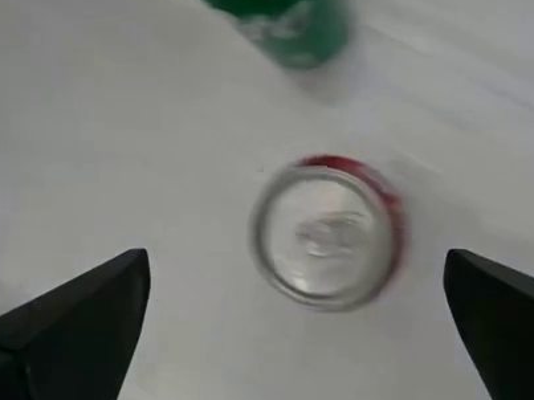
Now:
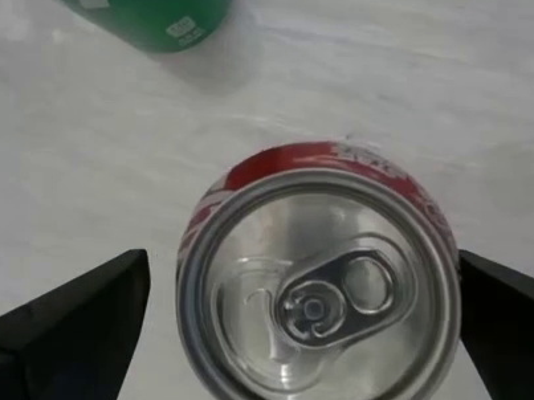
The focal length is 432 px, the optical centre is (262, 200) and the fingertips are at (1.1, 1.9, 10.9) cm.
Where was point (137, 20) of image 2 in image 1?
[278, 49]
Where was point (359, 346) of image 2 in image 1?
[336, 264]
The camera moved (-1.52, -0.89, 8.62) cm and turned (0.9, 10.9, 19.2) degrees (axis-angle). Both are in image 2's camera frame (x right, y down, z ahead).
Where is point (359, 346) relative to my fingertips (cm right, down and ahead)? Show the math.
In image 1: (336, 264)
Lens distortion: small
Corrected for the turn = (336, 264) rotated by (-0.9, -10.9, -19.2) degrees = (272, 256)
Disparity in y = 256 - 346 = -90 px
Pixels from centre = 256 - 200 = 56 px
Depth = (focal length × move down - pixels from centre × move ahead) / disparity = (432 × (-0.89) - 56 × 8.62) / (-90) = (-384.48 - 482.72) / (-90) = -867.2 / (-90) = 9.6 cm
Right of the camera = (x - centre x) × depth / focal length = (359 - 262) × 9.6 / 432 = 2.2 cm
Down from the camera = (y - centre y) × depth / focal length = (346 - 200) × 9.6 / 432 = 3.2 cm
Offset = (right, down, depth) - fingertips = (2.2, 3.2, 9.6) - (1.1, 1.9, 10.9) = (1.1, 1.3, -1.3) cm
Between the fingers? yes
